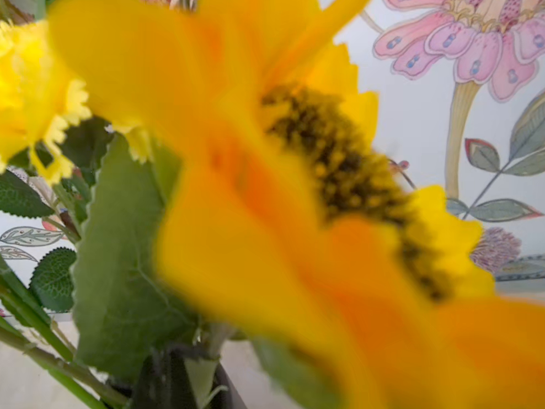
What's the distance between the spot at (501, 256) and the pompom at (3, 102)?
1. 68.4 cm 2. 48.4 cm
2
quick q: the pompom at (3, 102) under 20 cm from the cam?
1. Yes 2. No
1
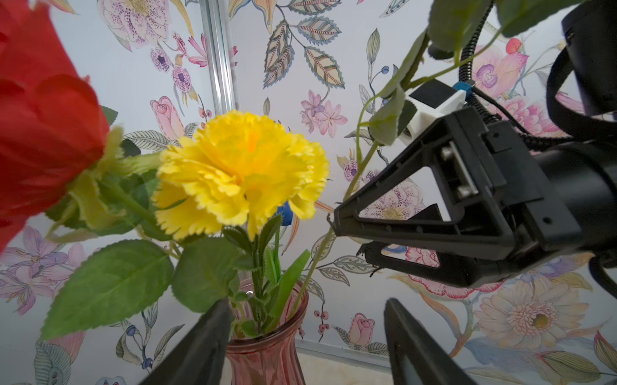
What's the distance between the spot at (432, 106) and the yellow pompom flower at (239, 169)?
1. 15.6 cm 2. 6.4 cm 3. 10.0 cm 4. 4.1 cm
1
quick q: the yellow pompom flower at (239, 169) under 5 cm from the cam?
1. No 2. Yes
1
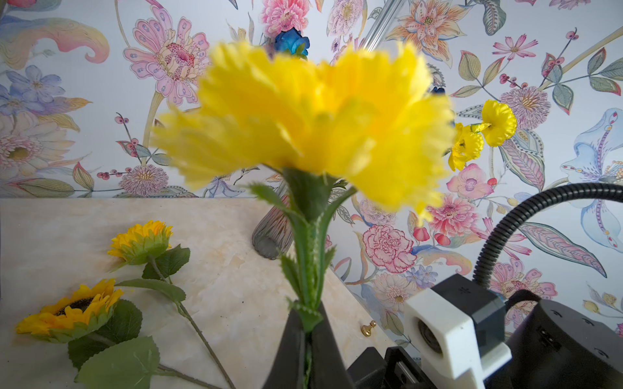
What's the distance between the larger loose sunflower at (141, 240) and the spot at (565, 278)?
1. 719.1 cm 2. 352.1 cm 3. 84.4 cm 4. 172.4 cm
3
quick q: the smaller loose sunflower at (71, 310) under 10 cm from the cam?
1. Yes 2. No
2
